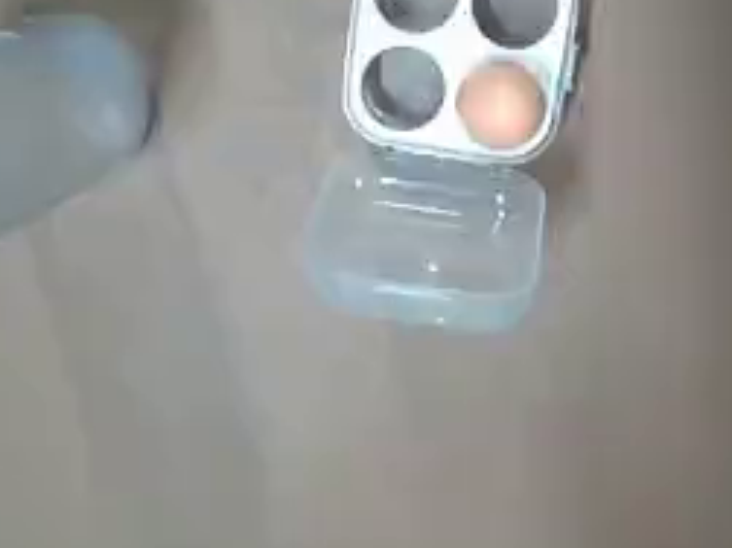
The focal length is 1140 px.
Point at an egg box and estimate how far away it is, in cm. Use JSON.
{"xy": [427, 222], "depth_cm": 52.8}
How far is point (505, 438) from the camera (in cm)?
62.7
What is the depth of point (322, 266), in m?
0.47
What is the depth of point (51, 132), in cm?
47.3
